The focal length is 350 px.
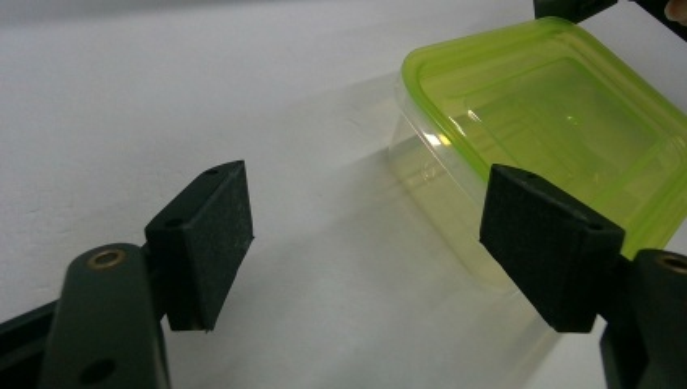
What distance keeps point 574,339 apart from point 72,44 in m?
0.259

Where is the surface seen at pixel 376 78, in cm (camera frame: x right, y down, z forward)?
(1.9, -6.8, 20.7)

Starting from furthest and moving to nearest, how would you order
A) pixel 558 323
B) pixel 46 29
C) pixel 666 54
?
pixel 666 54, pixel 46 29, pixel 558 323

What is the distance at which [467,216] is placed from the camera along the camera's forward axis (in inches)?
6.83

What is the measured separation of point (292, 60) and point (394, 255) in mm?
118

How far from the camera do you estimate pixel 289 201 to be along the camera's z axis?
0.148 m

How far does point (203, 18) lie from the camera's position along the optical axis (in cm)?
18.7

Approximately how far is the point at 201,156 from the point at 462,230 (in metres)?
0.122

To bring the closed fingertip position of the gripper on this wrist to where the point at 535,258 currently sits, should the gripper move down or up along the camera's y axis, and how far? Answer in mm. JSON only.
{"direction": "down", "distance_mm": 20}

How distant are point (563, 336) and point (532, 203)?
0.347 feet

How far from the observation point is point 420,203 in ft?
0.556

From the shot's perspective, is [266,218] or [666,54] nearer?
[266,218]

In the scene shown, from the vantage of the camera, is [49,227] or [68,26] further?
[68,26]

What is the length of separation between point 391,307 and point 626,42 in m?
0.398

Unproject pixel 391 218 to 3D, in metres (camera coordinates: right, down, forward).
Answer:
(0.022, 0.011, 0.160)

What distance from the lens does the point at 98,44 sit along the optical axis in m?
0.158

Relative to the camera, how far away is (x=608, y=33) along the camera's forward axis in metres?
0.354

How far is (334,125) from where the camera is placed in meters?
0.178

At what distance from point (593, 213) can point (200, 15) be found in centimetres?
20.0

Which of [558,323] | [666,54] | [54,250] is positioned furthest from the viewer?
[666,54]

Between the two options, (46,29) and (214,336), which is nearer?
(214,336)

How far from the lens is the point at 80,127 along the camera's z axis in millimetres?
136

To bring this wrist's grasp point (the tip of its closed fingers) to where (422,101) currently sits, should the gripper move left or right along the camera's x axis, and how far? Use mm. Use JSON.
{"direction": "right", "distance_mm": 25}

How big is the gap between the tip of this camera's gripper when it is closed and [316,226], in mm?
45

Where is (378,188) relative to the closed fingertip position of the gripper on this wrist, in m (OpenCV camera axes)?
(0.012, 0.002, 0.058)

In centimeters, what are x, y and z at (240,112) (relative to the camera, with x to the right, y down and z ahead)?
(-4.8, -3.8, 16.3)

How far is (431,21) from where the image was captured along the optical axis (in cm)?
25.8
